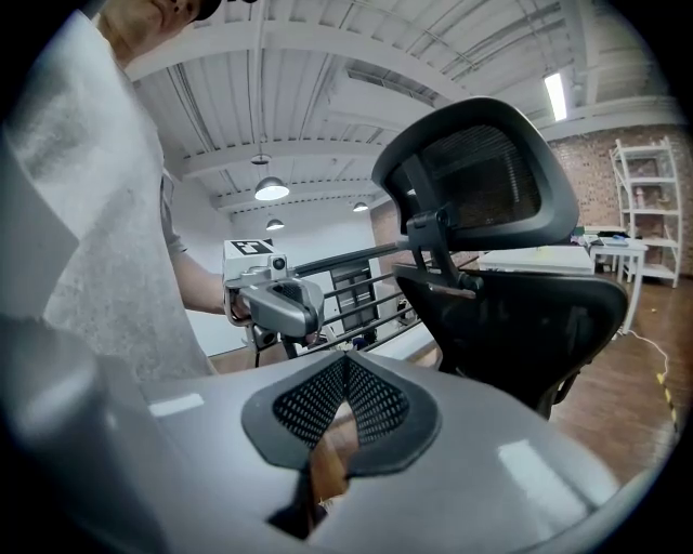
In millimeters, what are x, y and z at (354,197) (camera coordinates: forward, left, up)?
(6554, -291, 3172)

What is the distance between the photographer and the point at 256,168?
273.1 centimetres

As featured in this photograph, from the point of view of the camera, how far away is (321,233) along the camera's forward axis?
614.7cm

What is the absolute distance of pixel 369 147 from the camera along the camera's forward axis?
2.763 meters

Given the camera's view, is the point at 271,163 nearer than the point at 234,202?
Yes

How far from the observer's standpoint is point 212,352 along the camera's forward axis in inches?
134.39

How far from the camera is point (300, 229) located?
19.108 feet

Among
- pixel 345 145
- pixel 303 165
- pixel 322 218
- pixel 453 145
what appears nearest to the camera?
pixel 453 145

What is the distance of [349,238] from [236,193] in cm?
436.5

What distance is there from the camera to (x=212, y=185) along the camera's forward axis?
269.9 cm

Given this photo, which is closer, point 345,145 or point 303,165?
point 345,145

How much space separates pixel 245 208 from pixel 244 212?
26.7 cm

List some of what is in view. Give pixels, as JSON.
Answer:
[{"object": "chair", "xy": [486, 183]}]

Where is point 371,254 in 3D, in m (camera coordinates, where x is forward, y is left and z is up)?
(1.165, -0.175, 0.127)

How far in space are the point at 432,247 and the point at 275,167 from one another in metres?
3.850

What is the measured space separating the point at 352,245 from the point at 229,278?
6683mm

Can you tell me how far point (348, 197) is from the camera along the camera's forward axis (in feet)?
21.053

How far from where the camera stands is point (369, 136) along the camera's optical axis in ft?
8.327
